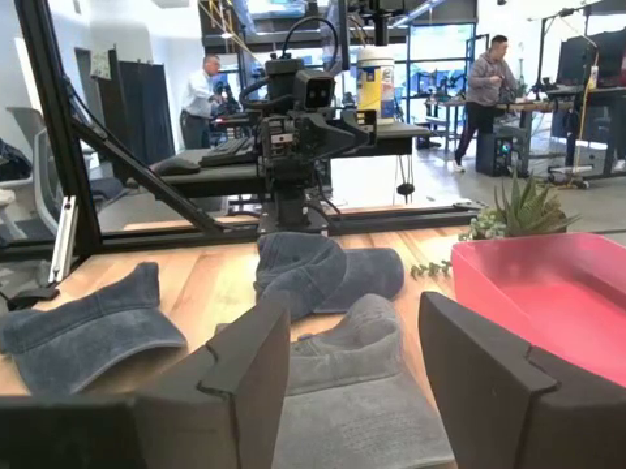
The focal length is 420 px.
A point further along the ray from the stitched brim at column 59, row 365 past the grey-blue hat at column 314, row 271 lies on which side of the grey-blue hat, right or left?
right
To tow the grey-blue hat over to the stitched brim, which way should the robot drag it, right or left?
left
